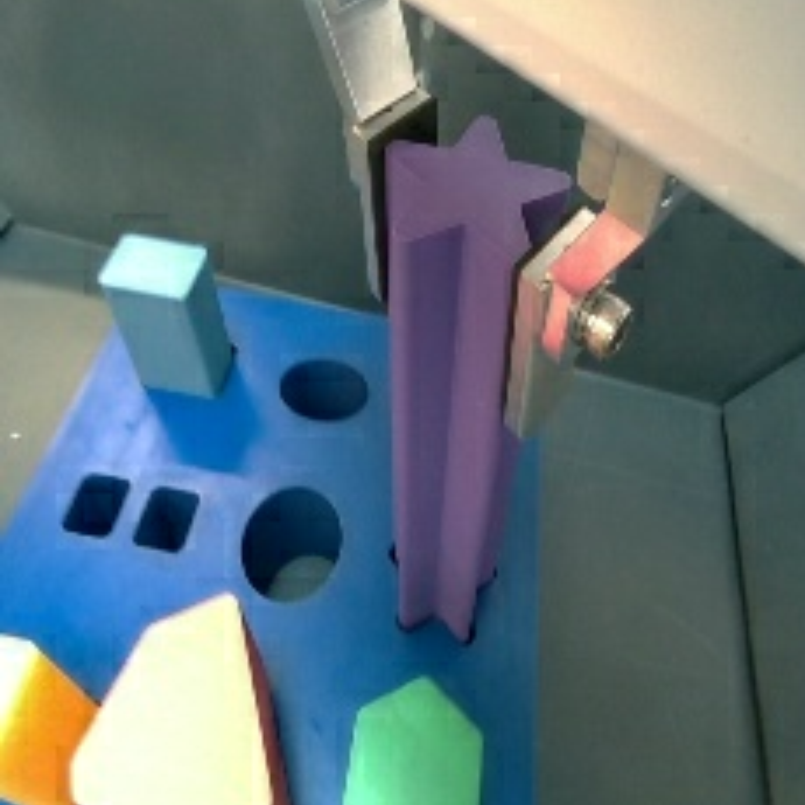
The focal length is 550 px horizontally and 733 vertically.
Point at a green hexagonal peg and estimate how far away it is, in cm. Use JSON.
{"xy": [418, 778], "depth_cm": 15.1}
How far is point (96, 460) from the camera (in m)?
0.25
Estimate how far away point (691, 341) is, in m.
0.34
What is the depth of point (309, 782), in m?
0.20
